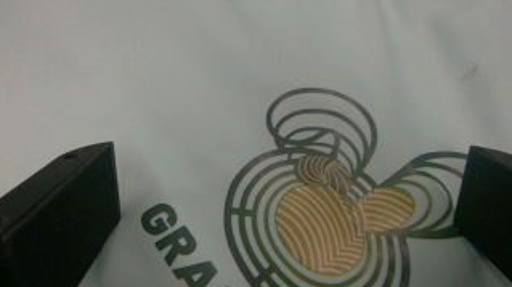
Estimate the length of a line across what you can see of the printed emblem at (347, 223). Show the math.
Real size ≈ 4.9 cm
Edge pixels: (241, 170), (408, 254)
Size in pixels = √((408 − 241)² + (254 − 170)²) = 187 px
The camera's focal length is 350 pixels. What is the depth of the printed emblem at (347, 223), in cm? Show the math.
Depth = focal length × real size / size in pixels = 350 × 4.9 / 187 = 9.2 cm
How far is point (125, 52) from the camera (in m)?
0.120
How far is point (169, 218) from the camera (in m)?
0.093
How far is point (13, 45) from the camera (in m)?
0.122
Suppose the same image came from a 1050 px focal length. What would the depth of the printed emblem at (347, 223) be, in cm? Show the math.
Depth = focal length × real size / size in pixels = 1050 × 4.9 / 187 = 27.5 cm
